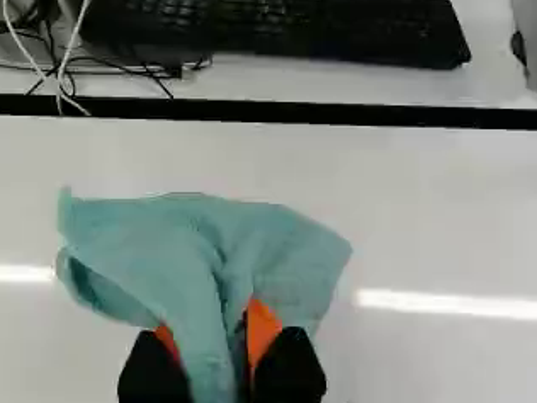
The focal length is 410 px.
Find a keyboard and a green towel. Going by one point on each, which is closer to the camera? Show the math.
Keyboard: pixel (138, 11), depth ≈ 47.2 cm
Green towel: pixel (179, 261), depth ≈ 14.9 cm
Compare the depths: 14.9 < 47.2
Answer: green towel
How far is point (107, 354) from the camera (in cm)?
33.4
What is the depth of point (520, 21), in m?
0.495
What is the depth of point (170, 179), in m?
0.413
